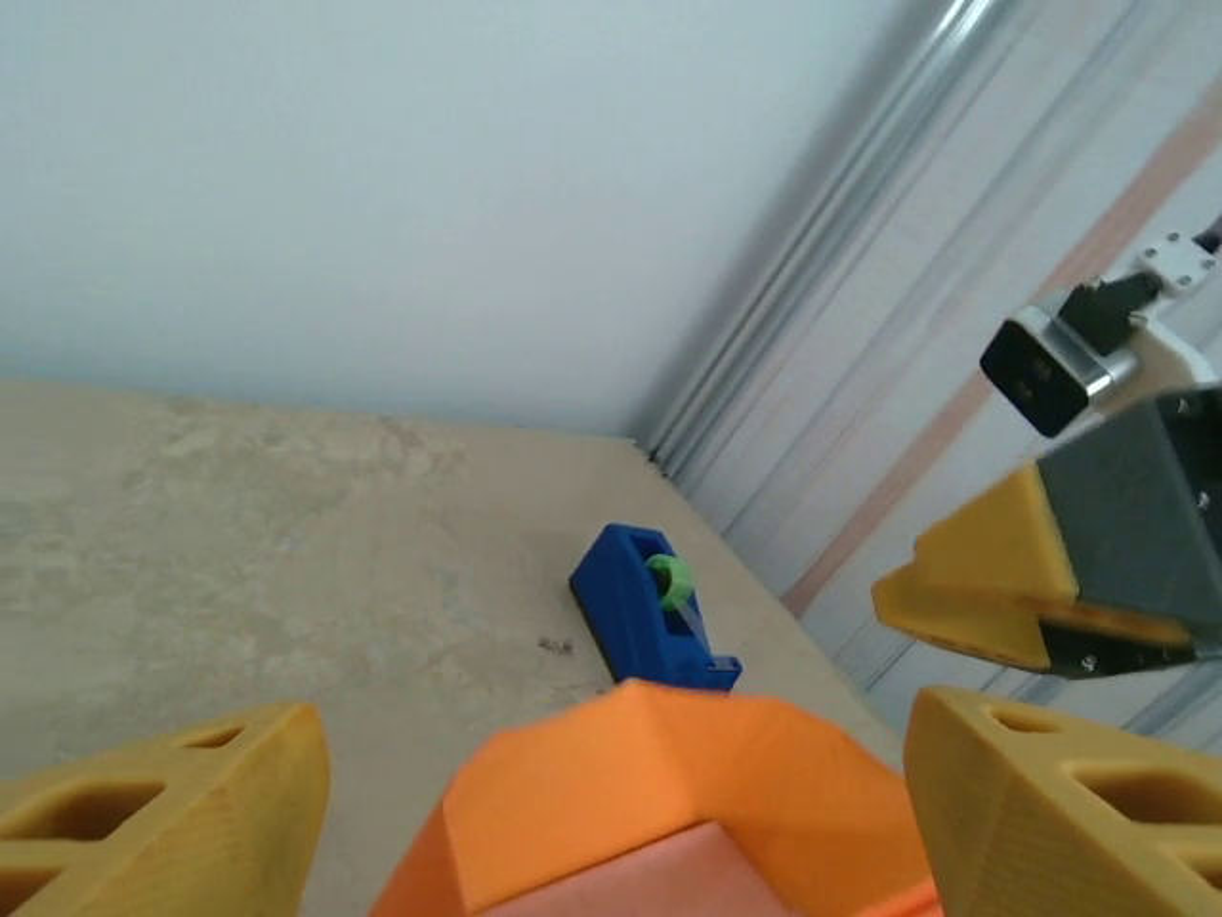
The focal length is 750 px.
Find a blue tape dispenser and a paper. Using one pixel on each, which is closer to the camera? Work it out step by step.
Blue tape dispenser: at (650, 608), depth: about 52.8 cm
Paper: at (650, 784), depth: about 23.7 cm
Depths: 23.7 < 52.8
Closer to the camera: paper
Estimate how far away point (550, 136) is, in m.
0.632
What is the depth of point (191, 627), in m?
0.392
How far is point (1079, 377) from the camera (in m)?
0.247
